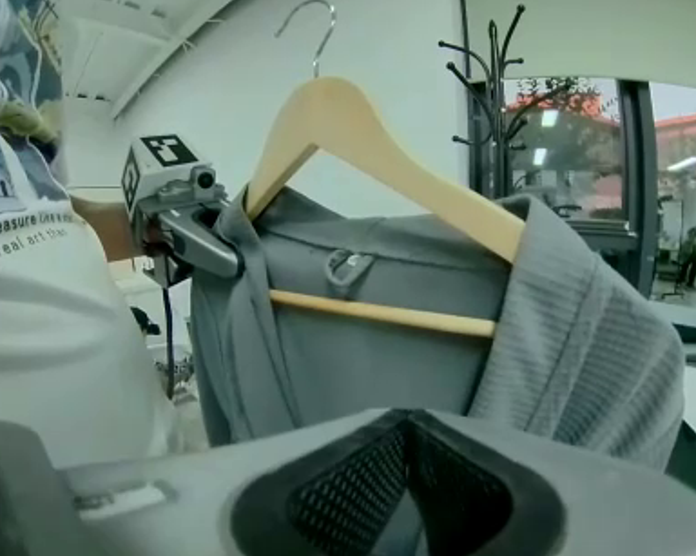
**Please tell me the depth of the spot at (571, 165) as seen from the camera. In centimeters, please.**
Seen from the camera, the spot at (571, 165) lies at a depth of 86.2 centimeters.

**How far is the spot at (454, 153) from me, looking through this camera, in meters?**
From where the picture was taken, the spot at (454, 153) is about 0.882 meters away.

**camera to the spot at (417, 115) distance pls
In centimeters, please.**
The z-distance from the camera to the spot at (417, 115) is 92.6 centimeters.

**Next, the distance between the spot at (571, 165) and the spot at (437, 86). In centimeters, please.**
From the spot at (571, 165) to the spot at (437, 86) it is 66.8 centimeters.

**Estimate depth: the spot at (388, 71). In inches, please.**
Along the camera's viewing axis, the spot at (388, 71) is 37.6 inches out.

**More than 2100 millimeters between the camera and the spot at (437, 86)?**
no

